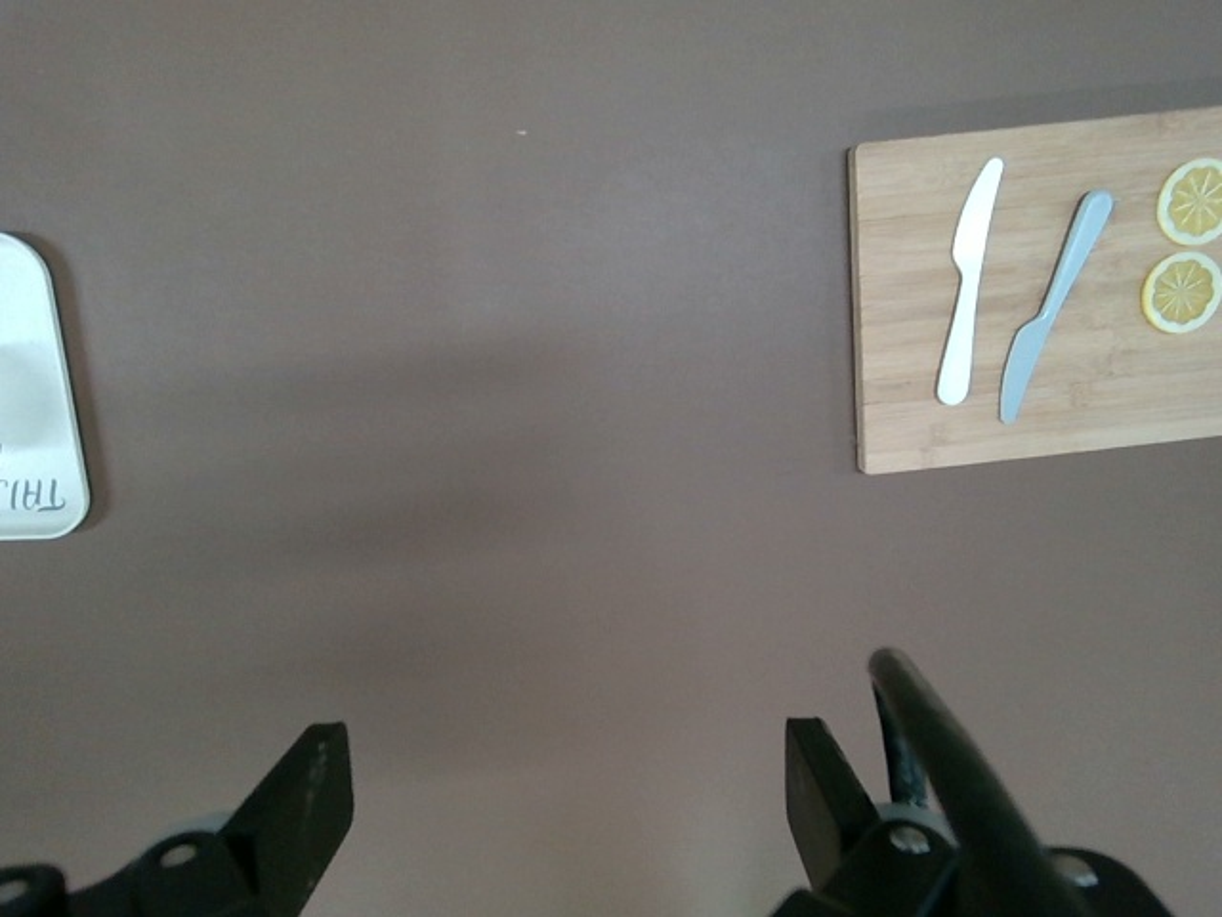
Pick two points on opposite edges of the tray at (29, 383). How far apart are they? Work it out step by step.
Actual size ~ 20.3 cm
Opposite edges: (45, 264), (45, 539)
Apparent size = 539 - 264 = 275 px
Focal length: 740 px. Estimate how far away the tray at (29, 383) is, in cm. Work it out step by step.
Distance from the camera = focal length * actual size / apparent size = 740 * 20.3 / 275 = 54.6 cm
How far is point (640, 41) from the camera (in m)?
0.498
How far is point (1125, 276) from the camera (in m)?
0.534
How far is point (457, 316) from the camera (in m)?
0.534
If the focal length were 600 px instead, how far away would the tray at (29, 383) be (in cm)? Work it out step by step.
Distance from the camera = focal length * actual size / apparent size = 600 * 20.3 / 275 = 44.3 cm
